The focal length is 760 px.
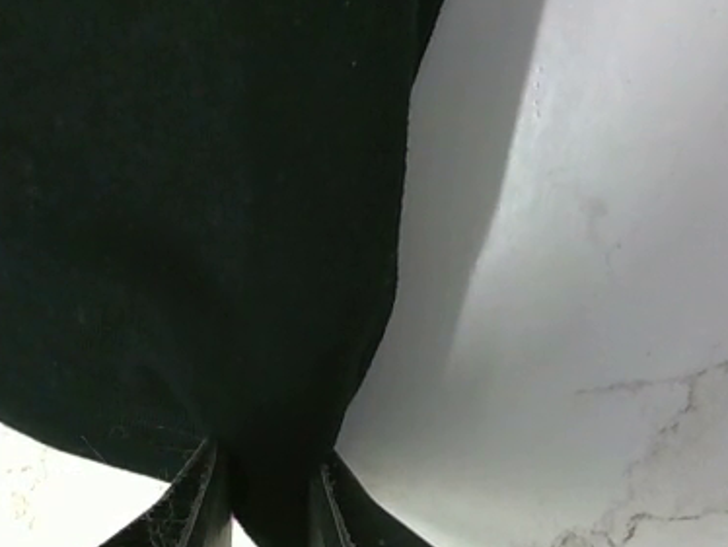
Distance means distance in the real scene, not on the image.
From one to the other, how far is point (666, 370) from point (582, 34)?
5.0 cm

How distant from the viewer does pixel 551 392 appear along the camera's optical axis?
126mm

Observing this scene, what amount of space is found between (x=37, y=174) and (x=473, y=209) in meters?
0.093

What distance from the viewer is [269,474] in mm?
145

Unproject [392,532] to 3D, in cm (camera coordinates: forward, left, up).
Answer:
(9.5, -0.4, -3.3)

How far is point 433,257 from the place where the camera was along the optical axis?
0.129 meters

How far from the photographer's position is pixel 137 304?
15.3cm

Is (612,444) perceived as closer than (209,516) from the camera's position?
No

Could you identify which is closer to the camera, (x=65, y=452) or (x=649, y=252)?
(x=649, y=252)

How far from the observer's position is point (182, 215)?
145mm

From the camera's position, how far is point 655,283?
0.378 feet

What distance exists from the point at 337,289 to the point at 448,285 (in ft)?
0.061

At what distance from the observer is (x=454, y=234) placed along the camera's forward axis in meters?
0.126

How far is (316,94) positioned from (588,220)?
4.6cm

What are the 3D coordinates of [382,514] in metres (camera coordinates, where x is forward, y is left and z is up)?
(0.101, -0.002, -0.033)

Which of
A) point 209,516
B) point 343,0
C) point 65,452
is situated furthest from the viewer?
point 65,452

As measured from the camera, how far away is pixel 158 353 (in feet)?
0.499

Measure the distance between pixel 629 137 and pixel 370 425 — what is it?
66mm

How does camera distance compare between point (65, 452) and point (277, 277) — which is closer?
point (277, 277)

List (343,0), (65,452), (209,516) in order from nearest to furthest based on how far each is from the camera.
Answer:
(209,516) < (343,0) < (65,452)

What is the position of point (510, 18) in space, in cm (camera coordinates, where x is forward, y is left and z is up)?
(11.5, -2.0, 3.6)

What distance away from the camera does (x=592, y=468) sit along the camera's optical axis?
126mm
